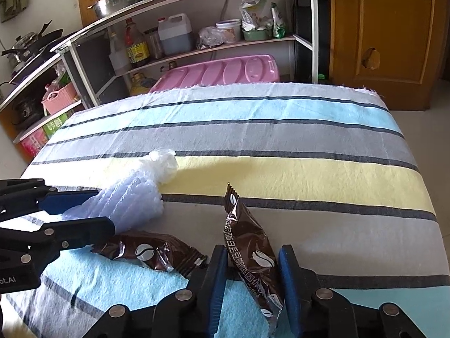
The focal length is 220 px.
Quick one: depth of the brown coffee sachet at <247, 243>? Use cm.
12.2 cm
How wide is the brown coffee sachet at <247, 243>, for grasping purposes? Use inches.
0.9 in
